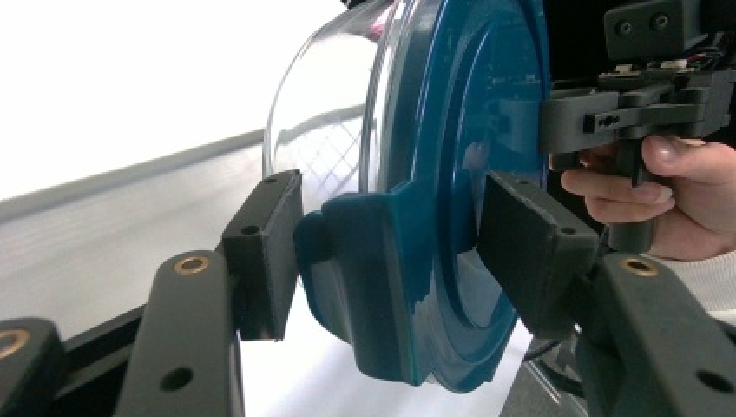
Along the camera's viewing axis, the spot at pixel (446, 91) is 3.8 in out.
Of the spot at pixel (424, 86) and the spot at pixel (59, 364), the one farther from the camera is the spot at pixel (424, 86).
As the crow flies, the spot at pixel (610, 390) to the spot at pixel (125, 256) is 13.2 in.
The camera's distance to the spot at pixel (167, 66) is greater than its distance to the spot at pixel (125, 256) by 4.8 in.
